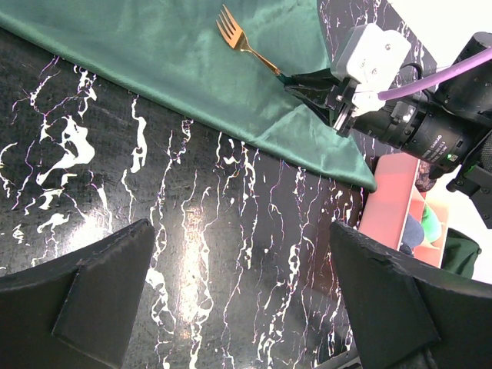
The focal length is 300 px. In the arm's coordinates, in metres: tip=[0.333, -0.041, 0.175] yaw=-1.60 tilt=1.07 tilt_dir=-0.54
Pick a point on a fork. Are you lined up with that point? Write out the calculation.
Fork: pixel (233, 34)
Spot straight below the gripper: (122, 207)
Error right in the image ≈ 0.114 m
Error up in the image ≈ 0.194 m
Image right, in the arm's axes = (cos(yaw), sin(yaw)) = (cos(-1.60), sin(-1.60)) = (-0.029, -1.000)
Image up, in the arm's axes = (-sin(yaw), cos(yaw)) = (1.000, -0.029)
Move = error right × image right + error up × image up = 0.114 × (-0.029, -1.000) + 0.194 × (1.000, -0.029) = (0.191, -0.120) m
Goal = tip + move = (0.333, -0.041) + (0.191, -0.120) = (0.524, -0.161) m
Distance to move = √(0.191² + (-0.120)²) = 0.226 m
Lined up (within 0.02 m)? 0.226 ≥ 0.02, so no
